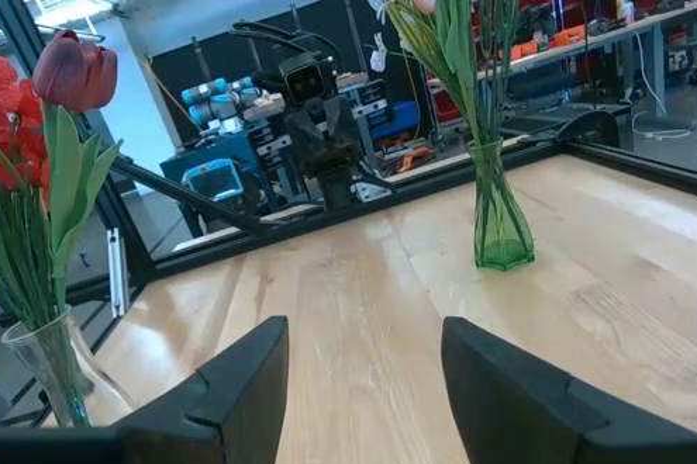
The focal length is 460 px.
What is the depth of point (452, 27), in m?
0.37
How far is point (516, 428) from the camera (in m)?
0.07
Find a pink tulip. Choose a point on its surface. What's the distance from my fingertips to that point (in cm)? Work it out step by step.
Where the fingertips would meet: pixel (370, 333), depth ≈ 10.9 cm
Pink tulip: pixel (75, 75), depth ≈ 29.4 cm
Forward = object depth - fingertip depth = 29.4 - 10.9 = 18.5 cm
Right of the fingertips ≈ -17.5 cm
Down from the fingertips ≈ -13.7 cm
Total distance = √(forward² + right² + down²) = √(18.5² + (-17.5)² + (-13.7)²) = 28.9 cm
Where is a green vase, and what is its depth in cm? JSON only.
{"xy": [503, 239], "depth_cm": 46.4}
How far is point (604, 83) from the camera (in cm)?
348.6
